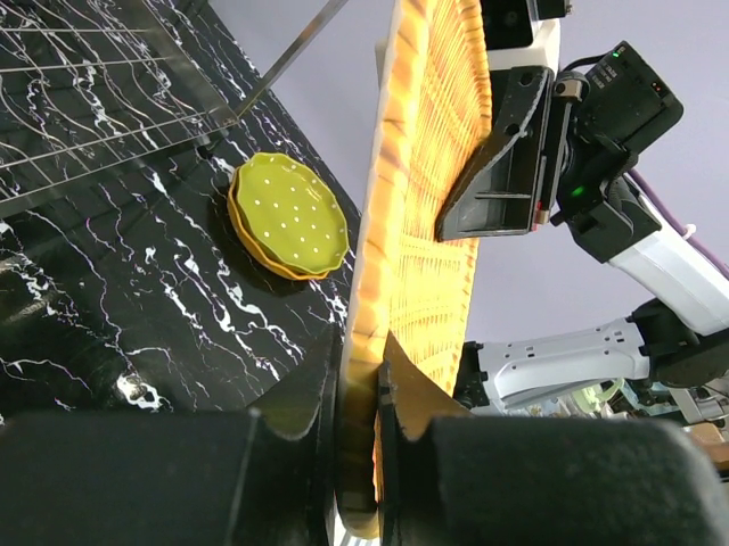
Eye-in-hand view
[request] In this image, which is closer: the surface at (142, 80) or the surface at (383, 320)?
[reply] The surface at (383, 320).
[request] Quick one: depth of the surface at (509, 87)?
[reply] Around 0.265 m.
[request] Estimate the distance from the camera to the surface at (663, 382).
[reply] Around 0.513 m.
